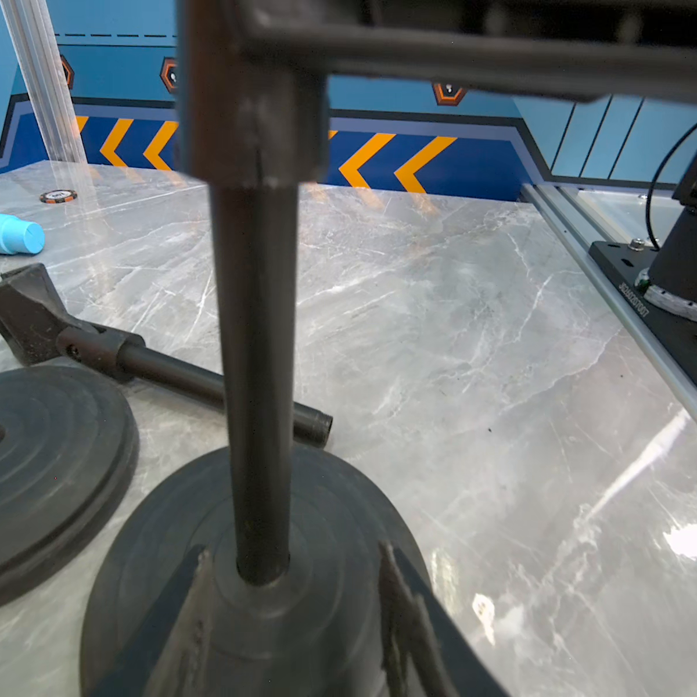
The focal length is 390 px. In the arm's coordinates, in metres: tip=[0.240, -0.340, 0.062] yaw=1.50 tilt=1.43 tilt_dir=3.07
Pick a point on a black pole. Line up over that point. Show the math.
Black pole: at (252, 214)
Going straight down, the gripper lands at: (296, 610)
Offset right in the image: about -0.008 m
Offset up in the image: about 0.008 m
Image right, in the arm's axes = (cos(yaw), sin(yaw)) = (cos(1.50), sin(1.50)) = (0.071, 0.997)
Image up, in the arm's axes = (-sin(yaw), cos(yaw)) = (-0.997, 0.071)
Move = offset right * image right + offset up * image up = -0.008 * (0.071, 0.997) + 0.008 * (-0.997, 0.071) = (-0.009, -0.007) m
Goal = tip + move = (0.240, -0.340) + (-0.009, -0.007) = (0.231, -0.347) m
Length of the move = sqrt((-0.009)^2 + (-0.007)^2) = 0.011 m
Lined up to begin with (within 0.02 m)? 0.011 < 0.02, so yes
